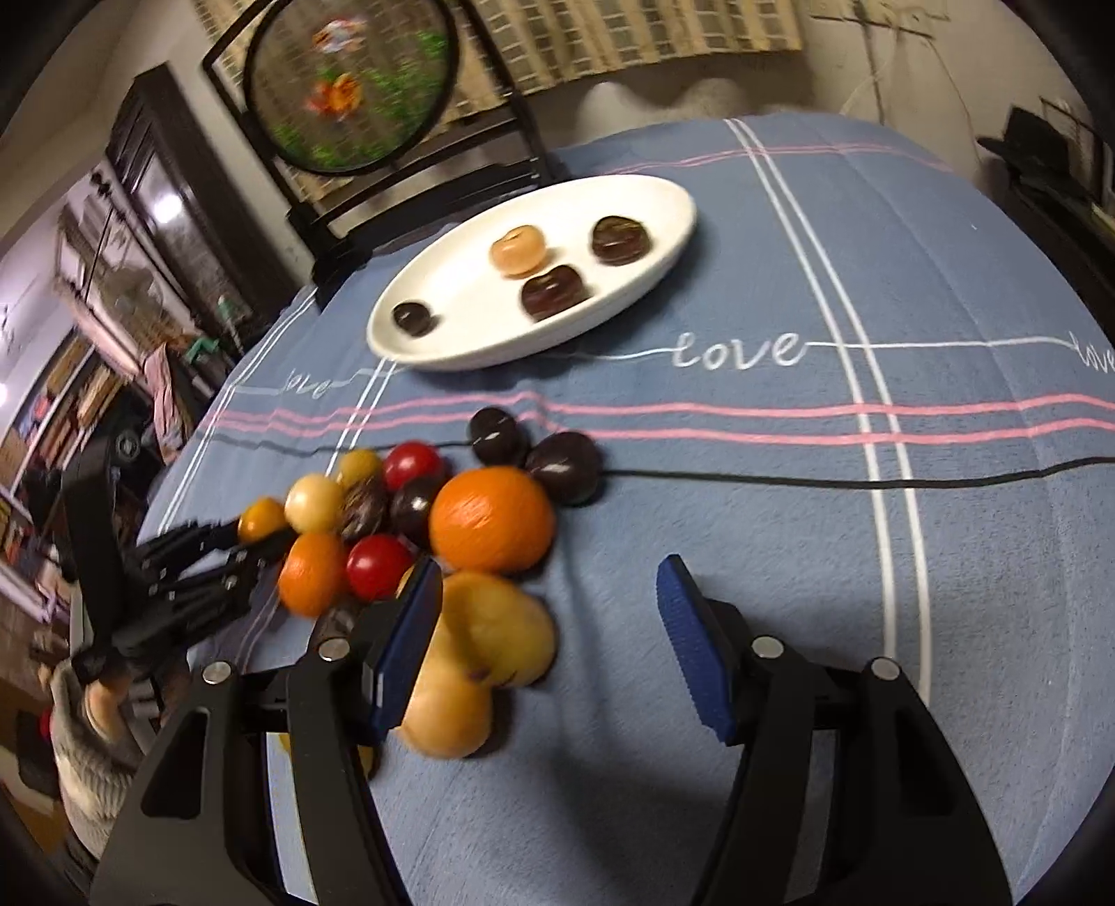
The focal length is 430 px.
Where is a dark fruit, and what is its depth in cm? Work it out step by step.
Location: (566, 463)
Edges: (544, 438), (592, 494)
Size in the image = √((592 − 544)² + (494 − 438)²) = 74 px
True size ≈ 3.1 cm
Depth = focal length × true size / size in the image = 430 × 3.1 / 74 = 18.0 cm
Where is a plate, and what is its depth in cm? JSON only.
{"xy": [481, 328], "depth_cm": 28.0}
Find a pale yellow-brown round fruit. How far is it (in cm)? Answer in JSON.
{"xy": [501, 633], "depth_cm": 11.9}
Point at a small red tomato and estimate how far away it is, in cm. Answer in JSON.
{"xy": [377, 561], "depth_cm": 16.8}
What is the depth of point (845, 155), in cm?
25.2
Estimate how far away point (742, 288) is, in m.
0.208
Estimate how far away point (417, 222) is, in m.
0.463
